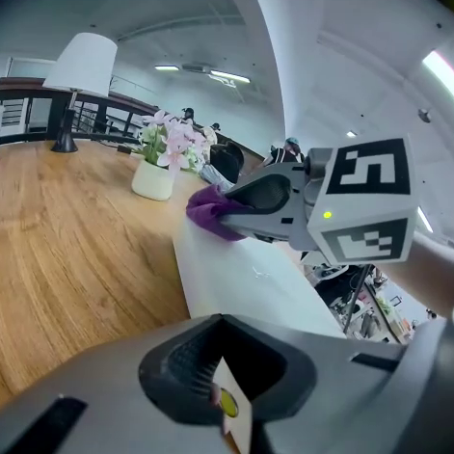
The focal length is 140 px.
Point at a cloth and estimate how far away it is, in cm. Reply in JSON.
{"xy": [207, 204], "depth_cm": 18.6}
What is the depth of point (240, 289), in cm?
14.4
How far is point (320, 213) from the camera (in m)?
0.084
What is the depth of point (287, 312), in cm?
14.1
